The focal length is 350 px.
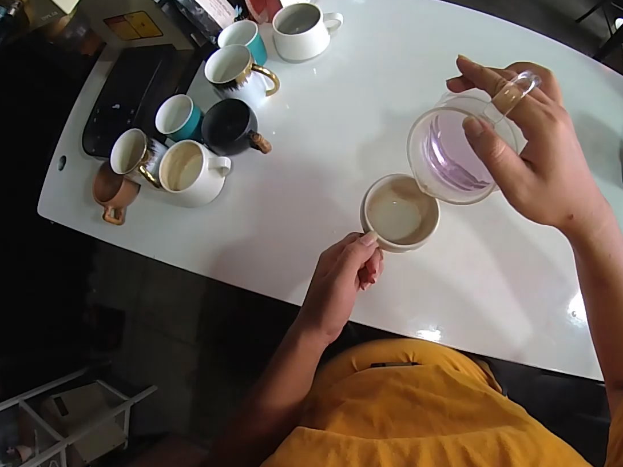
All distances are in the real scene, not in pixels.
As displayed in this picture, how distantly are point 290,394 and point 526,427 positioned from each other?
23.3cm

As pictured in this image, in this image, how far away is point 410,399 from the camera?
0.30 meters

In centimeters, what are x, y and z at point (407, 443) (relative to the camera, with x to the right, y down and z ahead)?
(6.6, 15.5, 22.0)

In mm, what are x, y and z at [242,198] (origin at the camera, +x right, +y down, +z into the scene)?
(-109, -56, 547)

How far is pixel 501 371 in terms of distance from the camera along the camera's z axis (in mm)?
1322

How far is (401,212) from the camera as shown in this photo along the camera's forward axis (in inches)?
15.13

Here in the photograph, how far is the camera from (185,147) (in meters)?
0.51

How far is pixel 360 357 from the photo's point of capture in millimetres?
420

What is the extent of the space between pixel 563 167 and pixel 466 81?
0.10 metres

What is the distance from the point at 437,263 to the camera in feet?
1.50

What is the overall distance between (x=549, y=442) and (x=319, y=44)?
1.952 feet

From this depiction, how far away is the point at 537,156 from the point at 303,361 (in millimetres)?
279

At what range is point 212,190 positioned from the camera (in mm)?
505

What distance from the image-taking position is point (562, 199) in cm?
19.1

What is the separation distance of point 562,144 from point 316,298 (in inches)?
9.75

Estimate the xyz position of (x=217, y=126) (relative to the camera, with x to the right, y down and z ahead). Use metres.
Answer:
(-0.147, -0.164, 0.511)

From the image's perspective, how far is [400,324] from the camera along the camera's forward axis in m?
0.46
